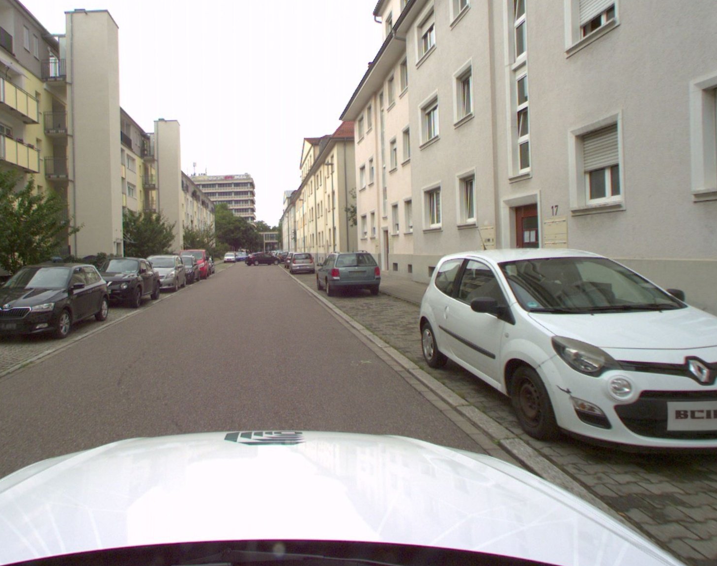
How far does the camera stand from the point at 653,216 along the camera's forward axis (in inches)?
336

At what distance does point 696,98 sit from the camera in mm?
7675

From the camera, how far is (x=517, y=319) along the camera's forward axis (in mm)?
4448

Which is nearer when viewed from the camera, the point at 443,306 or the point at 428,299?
the point at 443,306

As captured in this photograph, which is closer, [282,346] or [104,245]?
[282,346]

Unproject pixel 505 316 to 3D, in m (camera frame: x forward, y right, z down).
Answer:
(4.59, 1.22, 0.28)

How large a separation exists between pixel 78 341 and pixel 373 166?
2124 centimetres

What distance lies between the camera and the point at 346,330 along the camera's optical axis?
370 inches

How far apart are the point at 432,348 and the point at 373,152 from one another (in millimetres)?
22322

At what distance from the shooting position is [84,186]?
83.9 ft

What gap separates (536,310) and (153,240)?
1424 inches

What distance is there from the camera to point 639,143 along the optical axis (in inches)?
341

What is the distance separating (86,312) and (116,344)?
2.57 metres

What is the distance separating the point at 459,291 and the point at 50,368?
5.71 metres

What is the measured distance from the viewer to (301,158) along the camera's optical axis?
64.7m

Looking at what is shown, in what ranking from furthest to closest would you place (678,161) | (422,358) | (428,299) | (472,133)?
(472,133) → (678,161) → (422,358) → (428,299)

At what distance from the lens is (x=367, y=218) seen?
96.2ft

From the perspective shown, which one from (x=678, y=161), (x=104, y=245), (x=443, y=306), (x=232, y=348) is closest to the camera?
(x=443, y=306)

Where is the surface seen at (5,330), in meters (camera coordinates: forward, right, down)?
(7.84, -6.60, 0.92)

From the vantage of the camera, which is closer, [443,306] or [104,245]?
[443,306]

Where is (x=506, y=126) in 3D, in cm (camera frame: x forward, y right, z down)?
(1274, 355, -389)

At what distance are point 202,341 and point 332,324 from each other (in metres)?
3.00

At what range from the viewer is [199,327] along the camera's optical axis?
958cm
